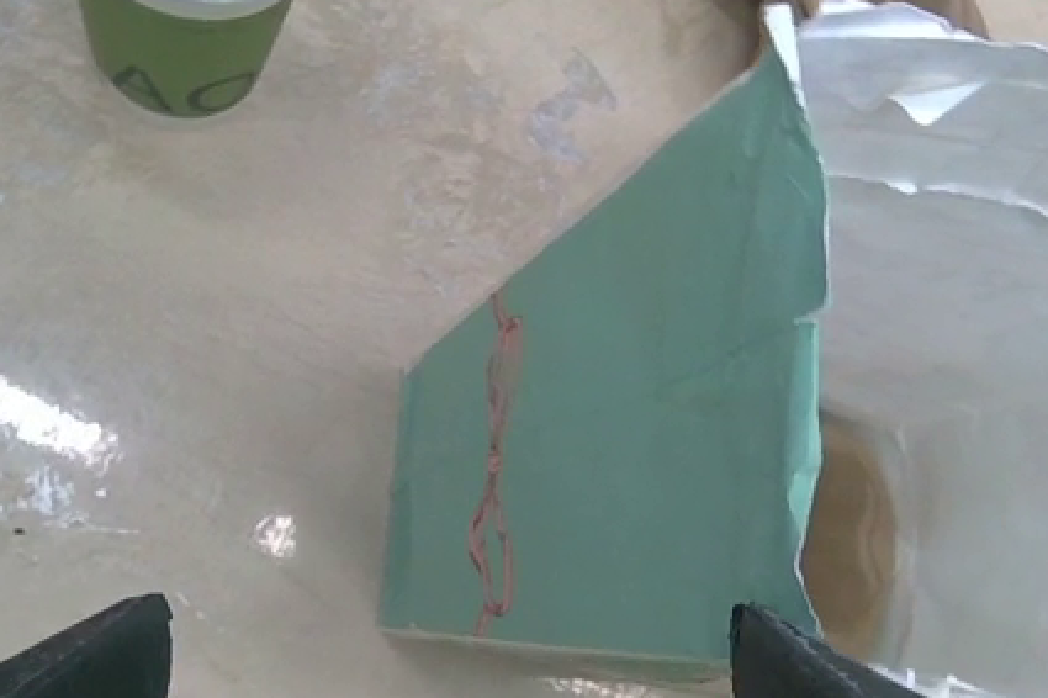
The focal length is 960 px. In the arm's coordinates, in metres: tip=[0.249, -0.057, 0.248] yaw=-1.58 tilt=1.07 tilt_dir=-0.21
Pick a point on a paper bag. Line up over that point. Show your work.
Paper bag: pixel (607, 450)
Spot straight below the gripper: (260, 648)
Error right in the image ≈ 0.049 m
Error up in the image ≈ 0.039 m
Image right, in the arm's axes = (cos(yaw), sin(yaw)) = (cos(-1.58), sin(-1.58)) = (-0.009, -1.000)
Image up, in the arm's axes = (-sin(yaw), cos(yaw)) = (1.000, -0.009)
Move = error right × image right + error up × image up = 0.049 × (-0.009, -1.000) + 0.039 × (1.000, -0.009) = (0.039, -0.049) m
Goal = tip + move = (0.249, -0.057) + (0.039, -0.049) = (0.288, -0.106) m
Length of the move = √(0.039² + (-0.049)²) = 0.063 m
Lined up before moving (within 0.02 m)? 0.063 ≥ 0.02, so no
